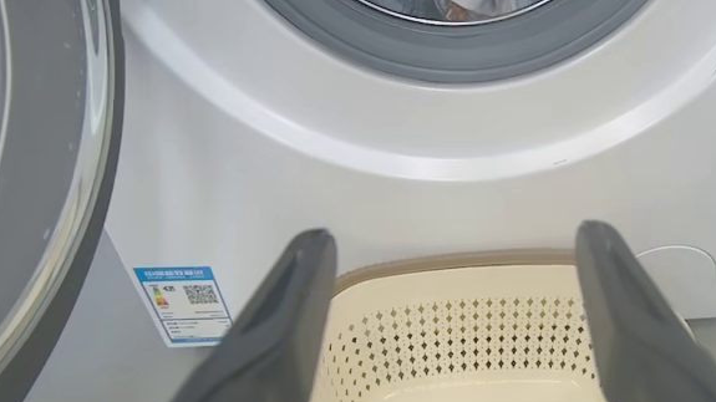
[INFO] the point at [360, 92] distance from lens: 18.1 inches.
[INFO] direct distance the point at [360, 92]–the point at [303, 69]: 1.8 inches.
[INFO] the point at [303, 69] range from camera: 17.8 inches.
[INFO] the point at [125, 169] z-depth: 19.9 inches.
